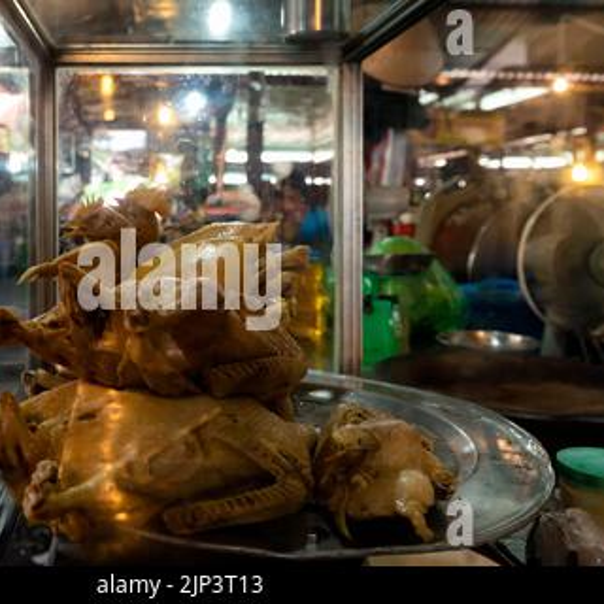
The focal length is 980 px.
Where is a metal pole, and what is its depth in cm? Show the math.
Position in the image: (350, 221)
Edge pixels: (346, 372), (350, 63)
Apparent size = √((350 − 346)² + (372 − 63)²) = 309 px
Actual size ≈ 40.3 cm
Depth = focal length × actual size ÷ apparent size = 980 × 40.3 ÷ 309 = 127.8 cm
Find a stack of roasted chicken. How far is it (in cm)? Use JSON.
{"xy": [184, 397], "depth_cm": 83.0}
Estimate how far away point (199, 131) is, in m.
1.327
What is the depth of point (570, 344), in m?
1.773
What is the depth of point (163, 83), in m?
1.306
